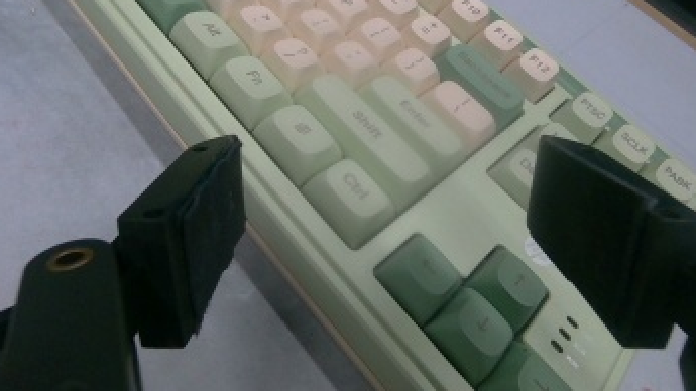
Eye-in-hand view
From the look of it, the keyboard is 15.0 cm from the camera.
Taking depth into account, the keyboard @ (295,41) and the Ctrl key @ (341,192) are 6.0 cm apart.
The span of the Ctrl key @ (341,192) from edge to edge is 2.2 cm.
Seen from the camera, the Ctrl key @ (341,192) lies at a depth of 12.1 cm.
